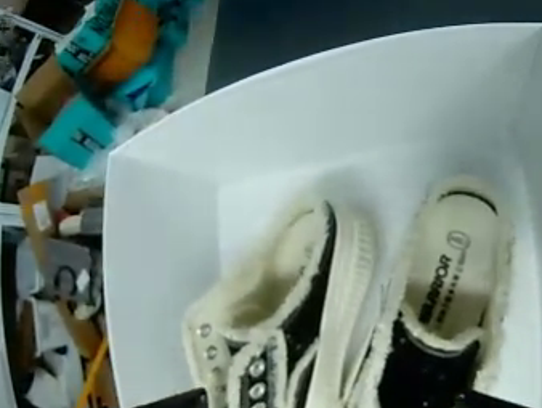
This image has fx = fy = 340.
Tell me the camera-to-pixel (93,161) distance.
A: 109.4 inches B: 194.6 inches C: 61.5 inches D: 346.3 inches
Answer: C
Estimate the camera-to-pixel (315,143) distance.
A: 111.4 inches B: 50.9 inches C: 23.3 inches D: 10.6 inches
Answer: D
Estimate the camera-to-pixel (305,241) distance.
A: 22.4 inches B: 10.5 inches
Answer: B
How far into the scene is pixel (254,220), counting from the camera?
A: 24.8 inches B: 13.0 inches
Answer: B
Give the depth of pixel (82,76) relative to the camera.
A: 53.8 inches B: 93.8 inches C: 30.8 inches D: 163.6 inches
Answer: A
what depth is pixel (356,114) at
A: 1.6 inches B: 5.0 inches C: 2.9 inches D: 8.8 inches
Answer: D
